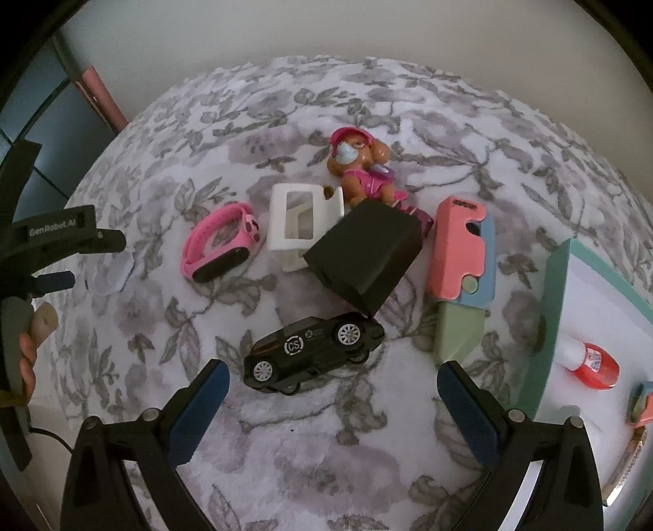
How wide must the gripper open to fit around the black toy car? Tell me briefly.

About 0.03m.

Which has the larger distance to the camera, the pink wristband or the black toy car? Tell me briefly.

The pink wristband is farther.

